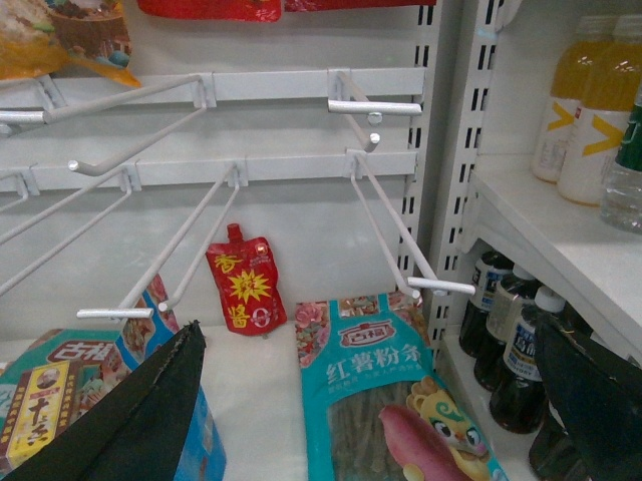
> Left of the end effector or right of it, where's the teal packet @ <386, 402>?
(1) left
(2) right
2
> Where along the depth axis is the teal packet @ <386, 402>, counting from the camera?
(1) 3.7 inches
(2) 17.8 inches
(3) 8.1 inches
2
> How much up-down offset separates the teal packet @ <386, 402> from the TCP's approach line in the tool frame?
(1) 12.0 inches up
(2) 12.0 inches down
2
